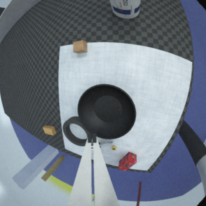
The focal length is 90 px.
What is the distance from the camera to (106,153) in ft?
0.933

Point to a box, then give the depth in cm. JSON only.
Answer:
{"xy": [127, 161], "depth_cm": 22.6}

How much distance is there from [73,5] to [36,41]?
18.8 centimetres

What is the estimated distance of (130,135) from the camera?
237 millimetres

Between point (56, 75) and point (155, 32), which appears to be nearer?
point (155, 32)

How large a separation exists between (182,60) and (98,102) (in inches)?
9.57

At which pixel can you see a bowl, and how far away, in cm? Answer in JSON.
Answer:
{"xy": [107, 111], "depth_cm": 22.9}

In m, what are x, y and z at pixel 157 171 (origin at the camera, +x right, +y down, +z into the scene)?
(1.178, 1.394, 1.256)

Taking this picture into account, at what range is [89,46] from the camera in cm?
19.1

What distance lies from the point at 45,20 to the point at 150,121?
0.480m

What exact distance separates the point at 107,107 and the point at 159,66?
16.0 cm

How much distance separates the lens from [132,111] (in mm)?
189

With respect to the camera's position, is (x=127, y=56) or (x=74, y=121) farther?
(x=74, y=121)

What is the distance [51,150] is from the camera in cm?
162.9

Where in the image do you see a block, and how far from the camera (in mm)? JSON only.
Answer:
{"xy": [79, 46], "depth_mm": 172}

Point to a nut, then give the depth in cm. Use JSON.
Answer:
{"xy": [113, 148], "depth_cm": 26.5}

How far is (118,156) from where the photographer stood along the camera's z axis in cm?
27.4

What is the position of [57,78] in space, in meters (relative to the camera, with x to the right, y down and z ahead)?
(-0.137, -0.074, 0.243)

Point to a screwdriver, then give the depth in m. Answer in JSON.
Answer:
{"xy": [103, 144], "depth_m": 0.254}

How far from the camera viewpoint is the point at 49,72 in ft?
0.798

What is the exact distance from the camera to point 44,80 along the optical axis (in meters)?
0.258

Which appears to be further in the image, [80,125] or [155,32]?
[80,125]
